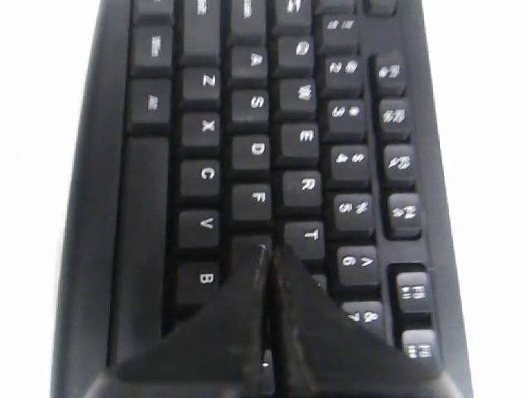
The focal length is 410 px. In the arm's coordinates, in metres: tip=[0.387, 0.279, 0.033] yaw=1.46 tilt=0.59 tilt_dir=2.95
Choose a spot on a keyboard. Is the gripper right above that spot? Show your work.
Keyboard: pixel (245, 123)
Where the gripper would land: (263, 293)
Error right in the picture ≈ -0.008 m
Error up in the picture ≈ 0.064 m
Picture right, in the arm's axes = (cos(yaw), sin(yaw)) = (cos(1.46), sin(1.46)) = (0.111, 0.994)
Picture up, in the arm's axes = (-sin(yaw), cos(yaw)) = (-0.994, 0.111)
Move = error right * picture right + error up * picture up = -0.008 * (0.111, 0.994) + 0.064 * (-0.994, 0.111) = (-0.065, -0.001) m
New position = tip + move = (0.387, 0.279) + (-0.065, -0.001) = (0.322, 0.278) m
Length of the move = sqrt((-0.065)^2 + (-0.001)^2) = 0.065 m
Lined up (within 0.02 m)? 0.065 >= 0.02, so no
